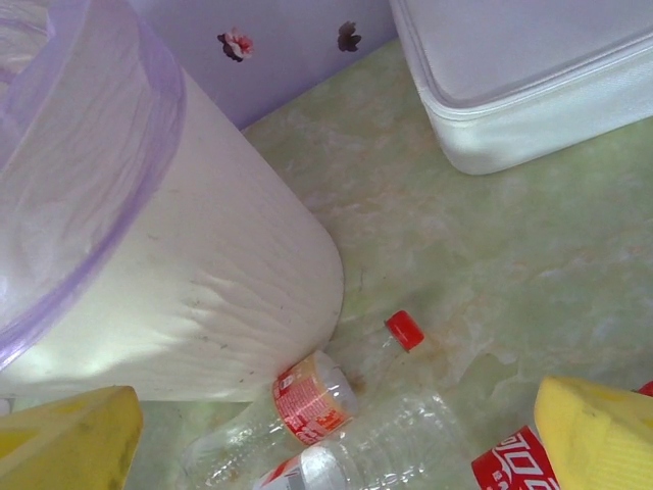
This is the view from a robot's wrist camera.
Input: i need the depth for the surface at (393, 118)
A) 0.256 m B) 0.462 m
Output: B
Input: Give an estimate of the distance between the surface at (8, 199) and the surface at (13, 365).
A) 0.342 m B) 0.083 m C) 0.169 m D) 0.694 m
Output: B
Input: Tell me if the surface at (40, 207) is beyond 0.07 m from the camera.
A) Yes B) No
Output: A
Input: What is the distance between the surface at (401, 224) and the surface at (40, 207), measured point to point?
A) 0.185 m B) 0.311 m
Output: B
